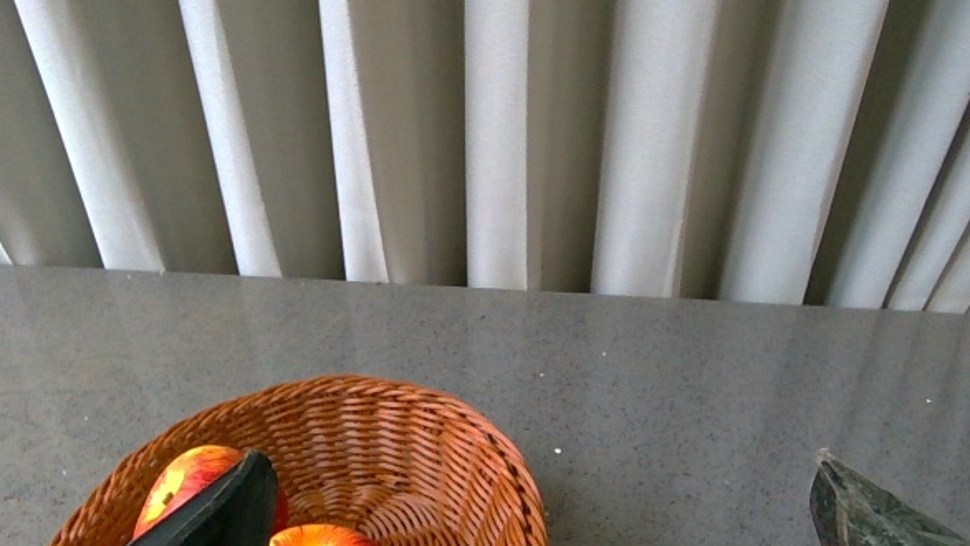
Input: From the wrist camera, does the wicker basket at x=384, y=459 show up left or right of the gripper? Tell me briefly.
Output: Relative to the end effector, the wicker basket at x=384, y=459 falls on the left.
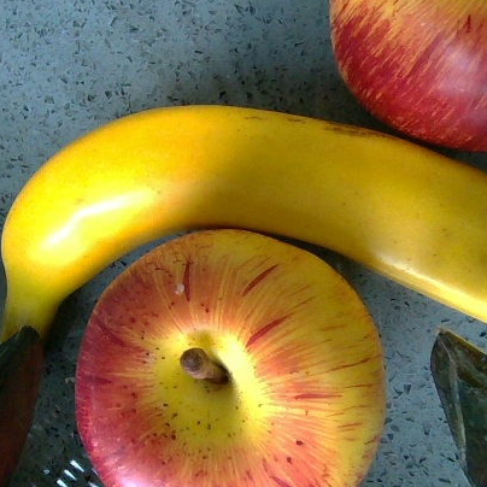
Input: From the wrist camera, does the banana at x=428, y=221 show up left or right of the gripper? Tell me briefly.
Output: Relative to the end effector, the banana at x=428, y=221 falls on the right.
